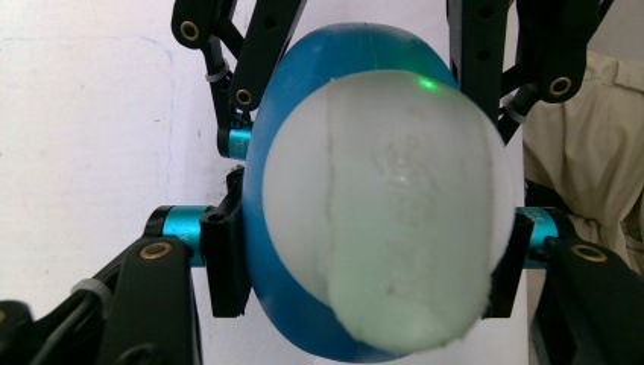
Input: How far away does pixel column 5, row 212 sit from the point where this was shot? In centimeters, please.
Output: 28.5
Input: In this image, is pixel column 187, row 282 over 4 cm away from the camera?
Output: yes
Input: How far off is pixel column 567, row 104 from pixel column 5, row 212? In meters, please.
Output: 0.588
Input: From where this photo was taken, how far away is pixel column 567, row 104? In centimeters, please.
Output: 38.8
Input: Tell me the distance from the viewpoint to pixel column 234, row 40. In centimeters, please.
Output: 10.5
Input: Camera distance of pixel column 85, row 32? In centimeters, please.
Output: 29.5
